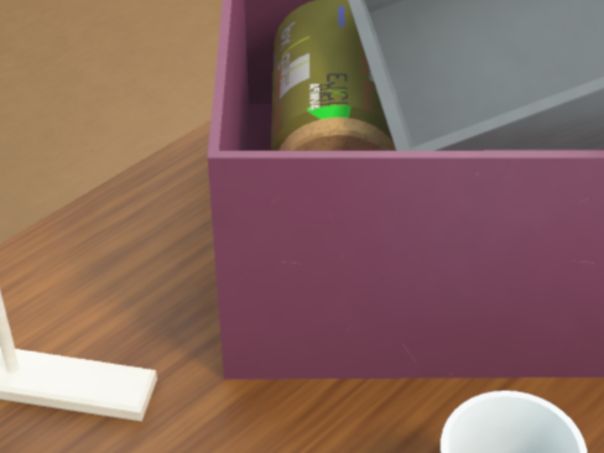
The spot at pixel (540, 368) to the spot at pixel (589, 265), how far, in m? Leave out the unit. 0.087
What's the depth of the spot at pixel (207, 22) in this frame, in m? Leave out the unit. 2.603
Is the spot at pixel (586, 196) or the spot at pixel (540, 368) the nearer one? spot at pixel (586, 196)
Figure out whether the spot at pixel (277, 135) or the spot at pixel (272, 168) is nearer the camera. spot at pixel (272, 168)
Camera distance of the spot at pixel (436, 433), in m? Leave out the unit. 0.658
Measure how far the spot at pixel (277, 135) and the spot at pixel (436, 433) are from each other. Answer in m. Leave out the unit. 0.193
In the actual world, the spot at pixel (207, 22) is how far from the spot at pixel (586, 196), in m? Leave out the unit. 2.095
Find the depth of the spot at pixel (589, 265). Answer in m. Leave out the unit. 0.621
